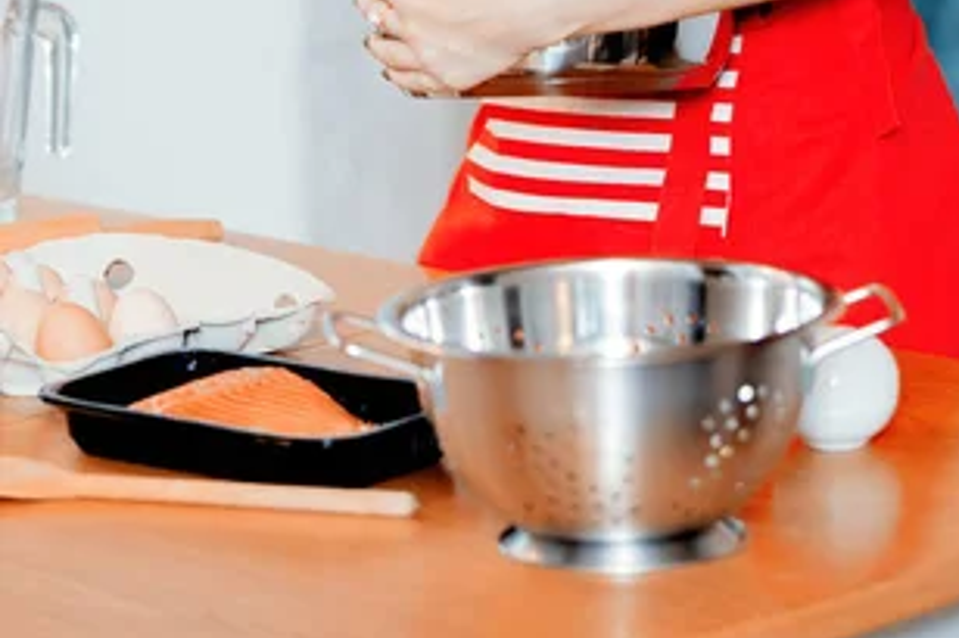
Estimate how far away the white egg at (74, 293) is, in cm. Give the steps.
Opposite edges: (43, 271), (103, 296)
True size ≈ 3.8 cm
Size in pixels = √((103 − 43)² + (296 − 271)²) = 65 px
Focal length ≈ 4480 px
Distance = focal length × true size ÷ size in pixels = 4480 × 3.8 ÷ 65 = 261.9 cm
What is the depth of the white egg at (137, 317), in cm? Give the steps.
Opposite edges: (108, 322), (176, 322)
True size ≈ 3.9 cm
Size in pixels = 176 − 108 = 68 px
Distance = focal length × true size ÷ size in pixels = 4480 × 3.9 ÷ 68 = 256.9 cm
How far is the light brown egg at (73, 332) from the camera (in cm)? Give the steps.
Opposite edges: (34, 342), (112, 342)
True size ≈ 4.4 cm
Size in pixels = 112 − 34 = 78 px
Distance = focal length × true size ÷ size in pixels = 4480 × 4.4 ÷ 78 = 252.7 cm
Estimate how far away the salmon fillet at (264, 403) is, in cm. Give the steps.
Opposite edges: (152, 395), (365, 431)
True size ≈ 11.7 cm
Size in pixels = √((365 − 152)² + (431 − 395)²) = 216 px
Distance = focal length × true size ÷ size in pixels = 4480 × 11.7 ÷ 216 = 242.7 cm
